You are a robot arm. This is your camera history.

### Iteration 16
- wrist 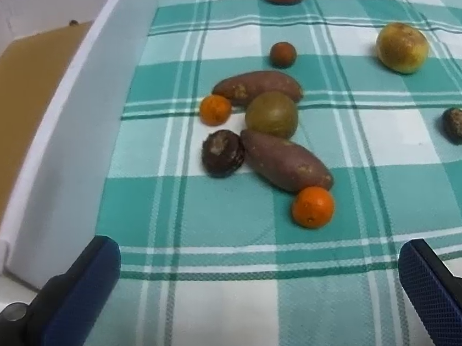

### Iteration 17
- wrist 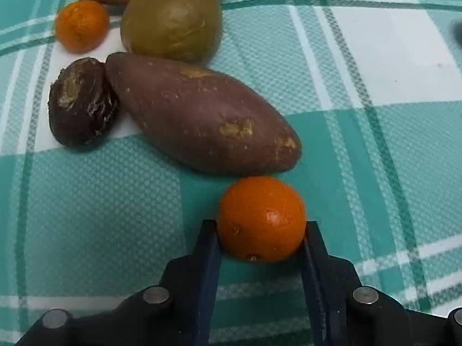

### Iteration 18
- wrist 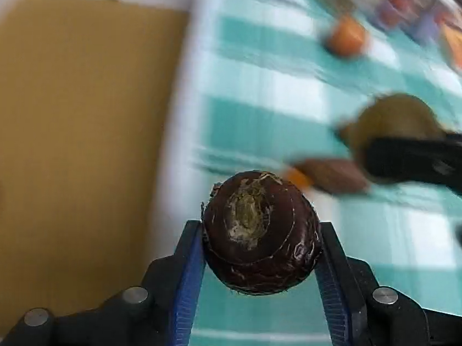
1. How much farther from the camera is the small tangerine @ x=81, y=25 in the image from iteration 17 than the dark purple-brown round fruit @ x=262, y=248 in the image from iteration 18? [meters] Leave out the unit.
0.056
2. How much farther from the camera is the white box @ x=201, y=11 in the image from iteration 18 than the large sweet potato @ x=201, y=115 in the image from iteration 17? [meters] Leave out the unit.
0.191
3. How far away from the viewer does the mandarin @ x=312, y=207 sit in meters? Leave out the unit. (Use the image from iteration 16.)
0.249
